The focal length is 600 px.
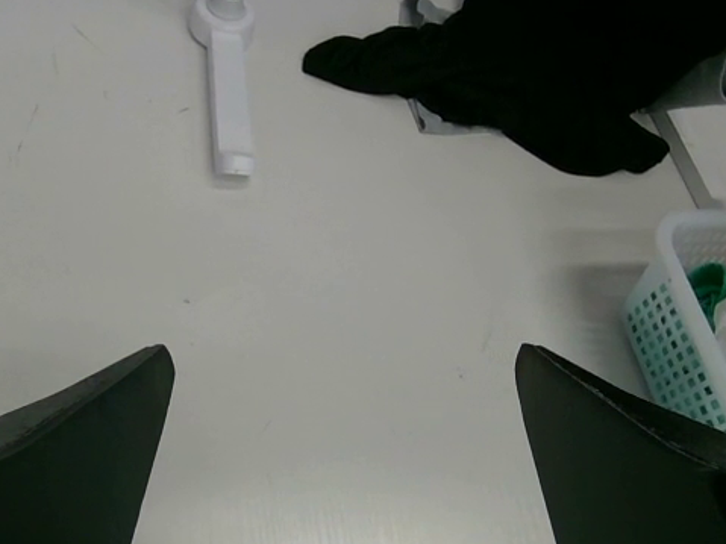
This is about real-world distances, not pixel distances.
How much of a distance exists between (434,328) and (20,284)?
302 mm

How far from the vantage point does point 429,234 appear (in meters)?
0.521

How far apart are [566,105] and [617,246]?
0.159m

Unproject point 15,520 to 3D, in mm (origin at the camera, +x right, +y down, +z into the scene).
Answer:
(-48, 34, 79)

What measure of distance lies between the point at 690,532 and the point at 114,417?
0.319 ft

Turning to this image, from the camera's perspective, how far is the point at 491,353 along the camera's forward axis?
1.569ft

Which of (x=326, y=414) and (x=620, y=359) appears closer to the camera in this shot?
(x=326, y=414)

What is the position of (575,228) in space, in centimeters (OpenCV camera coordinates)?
(20.5, -4.2, 58.1)

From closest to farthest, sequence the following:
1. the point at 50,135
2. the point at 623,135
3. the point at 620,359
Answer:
1. the point at 50,135
2. the point at 620,359
3. the point at 623,135

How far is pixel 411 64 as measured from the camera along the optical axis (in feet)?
1.937

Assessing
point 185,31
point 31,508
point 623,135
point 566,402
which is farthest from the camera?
point 623,135

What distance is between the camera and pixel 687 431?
0.091 meters

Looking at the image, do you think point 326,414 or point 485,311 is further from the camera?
point 485,311

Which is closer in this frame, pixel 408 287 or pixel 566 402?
pixel 566 402

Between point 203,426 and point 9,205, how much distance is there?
214 mm

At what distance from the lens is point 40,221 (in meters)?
0.420

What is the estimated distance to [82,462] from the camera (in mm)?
99

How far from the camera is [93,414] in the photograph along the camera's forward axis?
0.103 metres

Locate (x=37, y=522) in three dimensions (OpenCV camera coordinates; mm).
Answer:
(-48, 37, 85)

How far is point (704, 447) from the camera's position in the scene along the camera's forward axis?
83mm

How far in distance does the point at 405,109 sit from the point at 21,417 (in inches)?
21.26

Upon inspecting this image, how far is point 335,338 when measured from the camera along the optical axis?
444 millimetres

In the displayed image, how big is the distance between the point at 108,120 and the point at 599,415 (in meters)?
0.476
